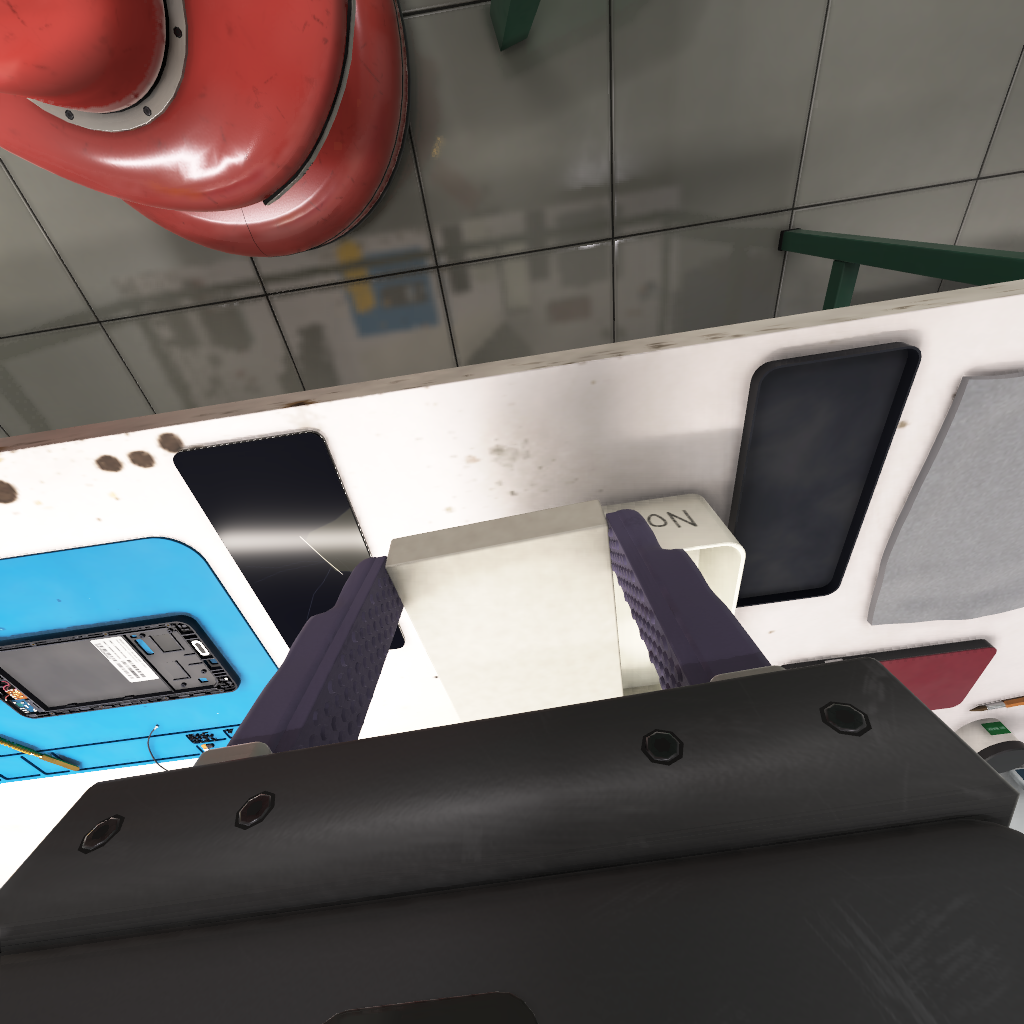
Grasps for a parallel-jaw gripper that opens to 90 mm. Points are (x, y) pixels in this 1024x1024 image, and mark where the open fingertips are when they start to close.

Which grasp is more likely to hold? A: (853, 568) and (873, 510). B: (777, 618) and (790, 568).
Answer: B

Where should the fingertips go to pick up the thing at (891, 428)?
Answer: [[728, 444], [903, 418]]

